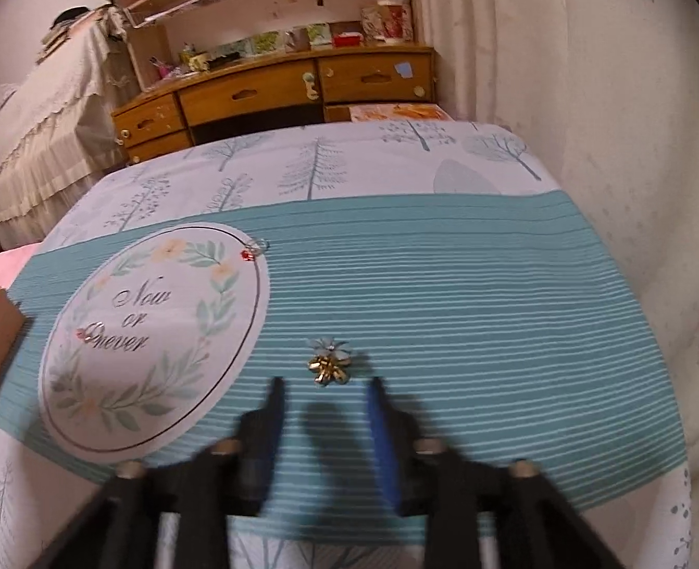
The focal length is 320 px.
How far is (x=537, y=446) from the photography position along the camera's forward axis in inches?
4.25

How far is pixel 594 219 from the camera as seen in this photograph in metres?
0.221

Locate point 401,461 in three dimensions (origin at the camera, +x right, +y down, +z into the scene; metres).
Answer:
(0.014, 0.045, 0.072)

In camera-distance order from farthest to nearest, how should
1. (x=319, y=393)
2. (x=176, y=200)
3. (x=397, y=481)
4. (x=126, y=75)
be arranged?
(x=126, y=75) → (x=176, y=200) → (x=319, y=393) → (x=397, y=481)

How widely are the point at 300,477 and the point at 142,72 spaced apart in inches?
63.63

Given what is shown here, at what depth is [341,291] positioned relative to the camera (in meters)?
0.181

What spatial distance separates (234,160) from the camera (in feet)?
1.115

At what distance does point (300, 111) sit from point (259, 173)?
76.9 cm

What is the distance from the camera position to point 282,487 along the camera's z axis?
0.109 metres

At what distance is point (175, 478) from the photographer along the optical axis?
61 millimetres

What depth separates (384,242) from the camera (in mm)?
208

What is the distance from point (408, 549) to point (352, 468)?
42 millimetres

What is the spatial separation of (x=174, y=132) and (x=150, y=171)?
77.5 centimetres

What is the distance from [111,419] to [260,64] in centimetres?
102.1

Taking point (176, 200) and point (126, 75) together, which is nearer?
point (176, 200)

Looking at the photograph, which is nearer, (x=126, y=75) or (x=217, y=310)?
(x=217, y=310)

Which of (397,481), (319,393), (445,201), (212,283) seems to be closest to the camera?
(397,481)

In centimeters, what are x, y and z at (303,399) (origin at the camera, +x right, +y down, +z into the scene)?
(-2.1, 5.2, 13.7)

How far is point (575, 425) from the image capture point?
110 millimetres

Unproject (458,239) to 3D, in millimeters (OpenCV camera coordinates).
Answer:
(73, -30, 204)

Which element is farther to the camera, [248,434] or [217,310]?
[217,310]

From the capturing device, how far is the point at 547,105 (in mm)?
302

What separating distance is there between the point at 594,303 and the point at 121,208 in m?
0.473
